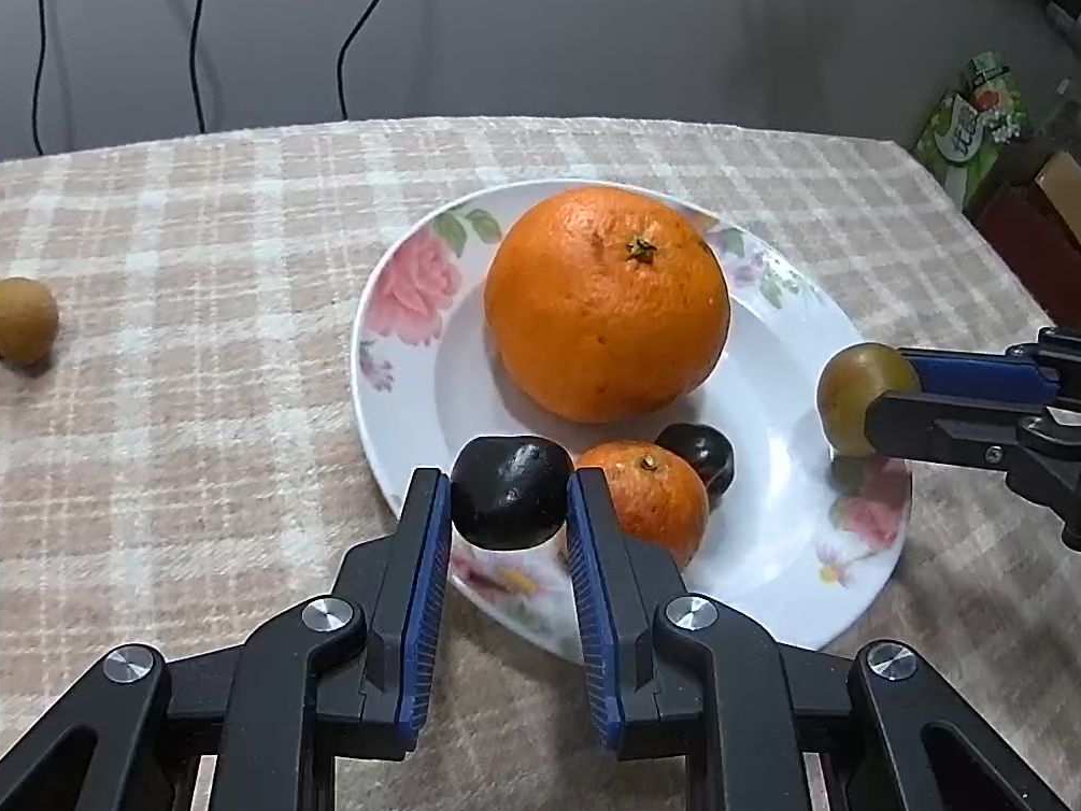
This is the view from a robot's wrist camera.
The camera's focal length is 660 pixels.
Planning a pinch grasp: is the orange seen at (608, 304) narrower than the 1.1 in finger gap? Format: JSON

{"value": false}

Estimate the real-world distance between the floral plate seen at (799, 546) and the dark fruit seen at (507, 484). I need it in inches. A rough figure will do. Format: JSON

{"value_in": 4}

